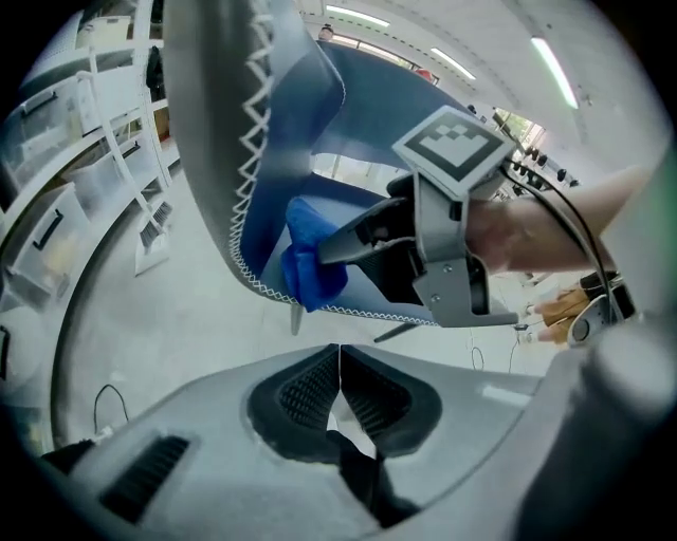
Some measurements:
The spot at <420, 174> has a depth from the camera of one hundred three millimetres.
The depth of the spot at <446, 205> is ninety-seven millimetres.
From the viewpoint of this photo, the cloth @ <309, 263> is one hundred seventy-three millimetres away.
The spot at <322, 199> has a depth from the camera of three hundred sixty-two millimetres.
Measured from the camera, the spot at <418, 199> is one hundred four millimetres away.
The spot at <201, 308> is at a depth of five hundred twenty-nine millimetres.
